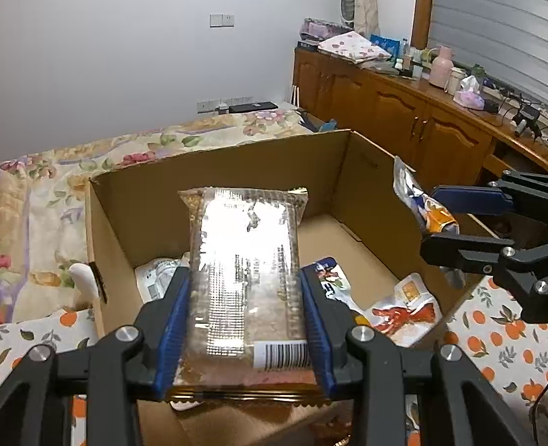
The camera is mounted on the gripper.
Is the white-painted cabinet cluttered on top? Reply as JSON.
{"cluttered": true, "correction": "The cabinet is brown wood, not painted white."}
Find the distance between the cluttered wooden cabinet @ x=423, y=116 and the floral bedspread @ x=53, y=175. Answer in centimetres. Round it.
Estimated: 164 cm.
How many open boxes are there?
There is one open box.
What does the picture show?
Black gripper jaws hold a clear plastic-wrapped pack over an open cardboard box containing small packets, with floral fabric around it and a cluttered wooden cabinet behind.
